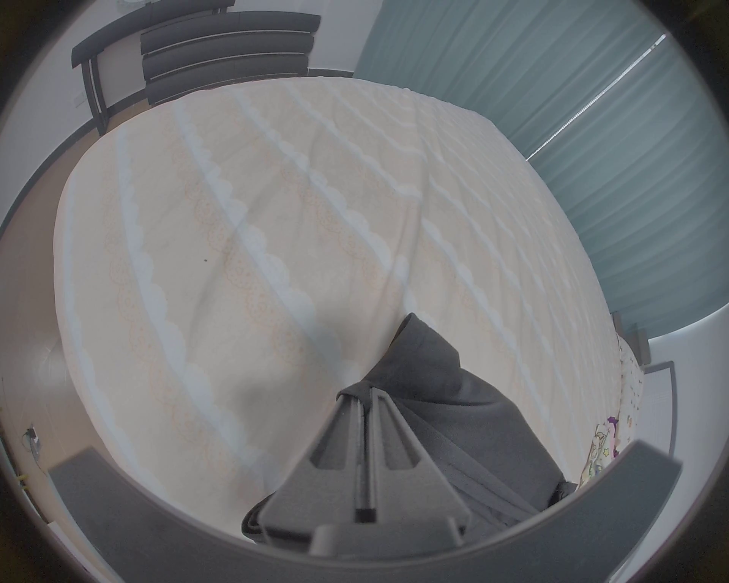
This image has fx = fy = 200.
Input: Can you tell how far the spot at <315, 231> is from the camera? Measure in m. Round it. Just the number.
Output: 0.14
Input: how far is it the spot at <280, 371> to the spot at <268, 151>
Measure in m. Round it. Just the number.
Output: 0.19
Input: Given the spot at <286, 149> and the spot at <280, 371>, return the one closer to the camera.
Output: spot at <280, 371>
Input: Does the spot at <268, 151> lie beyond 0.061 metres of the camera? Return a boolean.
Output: true
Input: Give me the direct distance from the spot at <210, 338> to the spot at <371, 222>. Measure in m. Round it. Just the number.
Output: 0.15
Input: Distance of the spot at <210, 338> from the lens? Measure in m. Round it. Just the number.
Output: 0.10
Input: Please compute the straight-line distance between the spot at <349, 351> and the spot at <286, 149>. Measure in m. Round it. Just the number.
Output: 0.20
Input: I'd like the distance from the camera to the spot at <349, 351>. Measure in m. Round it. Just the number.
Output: 0.12
